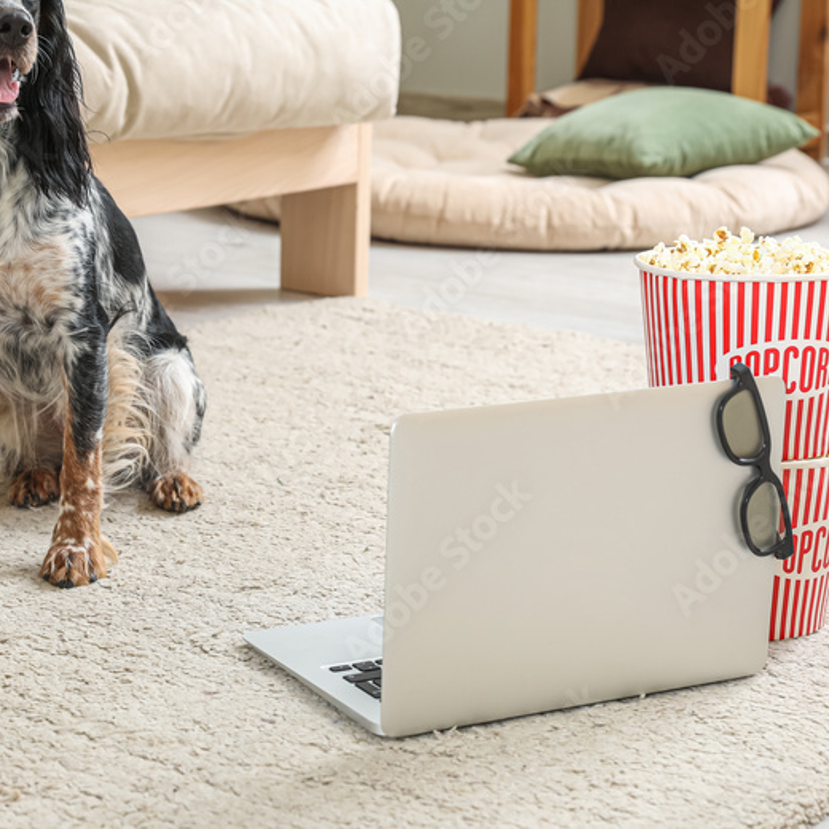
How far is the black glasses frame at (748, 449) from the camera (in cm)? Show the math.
Edges: (732, 363), (781, 560)
Real size ~ 17.0 cm
Size in pixels = sqrt((781 - 732)**2 + (560 - 363)**2) = 203 px
Focal length ~ 1620 px
Distance from the camera = focal length * real size / size in pixels = 1620 * 17.0 / 203 = 135.7 cm
